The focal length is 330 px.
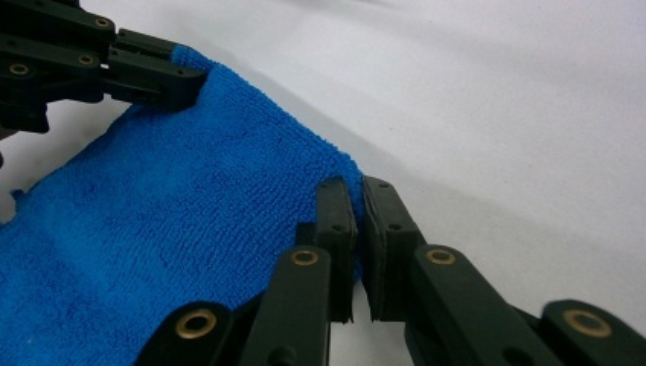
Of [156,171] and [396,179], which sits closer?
[396,179]

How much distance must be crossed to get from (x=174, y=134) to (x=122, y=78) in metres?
0.03

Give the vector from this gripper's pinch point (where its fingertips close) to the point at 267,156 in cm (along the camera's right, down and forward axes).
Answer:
(-2.8, -1.6, 0.6)

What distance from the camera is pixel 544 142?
104 mm

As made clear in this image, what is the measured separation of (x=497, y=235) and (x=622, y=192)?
34 mm

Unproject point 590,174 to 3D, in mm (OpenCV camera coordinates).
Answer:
(78, -2, 96)

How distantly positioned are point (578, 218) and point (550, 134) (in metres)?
0.03

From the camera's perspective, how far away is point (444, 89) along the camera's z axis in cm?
12.5

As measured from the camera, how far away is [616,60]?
0.347 ft

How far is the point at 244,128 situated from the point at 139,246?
0.06m

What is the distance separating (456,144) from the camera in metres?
0.12

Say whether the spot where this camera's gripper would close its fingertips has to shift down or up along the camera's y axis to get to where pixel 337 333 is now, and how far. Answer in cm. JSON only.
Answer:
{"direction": "down", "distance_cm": 4.1}

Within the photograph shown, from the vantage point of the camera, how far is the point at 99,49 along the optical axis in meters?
0.15

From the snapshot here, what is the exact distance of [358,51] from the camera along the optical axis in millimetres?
149

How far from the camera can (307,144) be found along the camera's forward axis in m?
0.11

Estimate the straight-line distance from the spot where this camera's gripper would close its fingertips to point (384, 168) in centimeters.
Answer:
2.0

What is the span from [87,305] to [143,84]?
9.4 centimetres

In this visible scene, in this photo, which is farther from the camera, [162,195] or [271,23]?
[271,23]

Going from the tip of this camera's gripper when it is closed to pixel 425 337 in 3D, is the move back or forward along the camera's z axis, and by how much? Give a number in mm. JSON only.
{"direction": "back", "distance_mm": 47}

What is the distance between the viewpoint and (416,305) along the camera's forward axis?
0.226 ft

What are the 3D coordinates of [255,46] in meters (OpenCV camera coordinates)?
(-0.036, -0.074, 0.179)

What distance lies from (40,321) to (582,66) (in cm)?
20.5

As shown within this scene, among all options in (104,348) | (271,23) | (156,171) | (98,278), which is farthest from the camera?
(271,23)

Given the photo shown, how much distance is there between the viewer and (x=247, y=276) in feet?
0.32

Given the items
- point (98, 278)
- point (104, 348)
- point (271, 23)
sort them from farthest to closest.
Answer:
point (271, 23) → point (98, 278) → point (104, 348)

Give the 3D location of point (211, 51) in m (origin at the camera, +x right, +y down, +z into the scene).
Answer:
(-0.065, -0.077, 0.193)
